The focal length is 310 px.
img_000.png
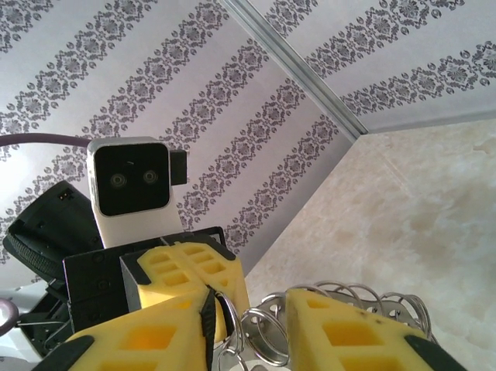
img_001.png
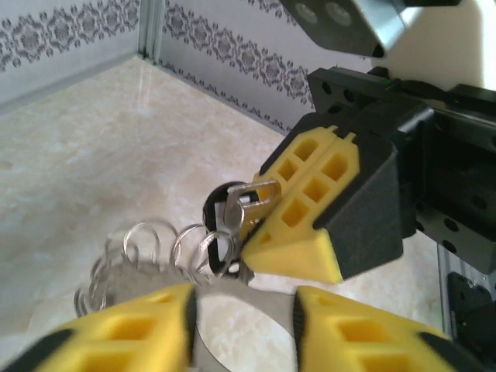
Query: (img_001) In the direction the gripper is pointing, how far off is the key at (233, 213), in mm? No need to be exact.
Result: 31
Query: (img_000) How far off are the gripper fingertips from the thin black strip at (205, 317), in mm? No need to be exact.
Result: 17
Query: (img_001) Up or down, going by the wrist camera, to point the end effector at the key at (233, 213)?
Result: up
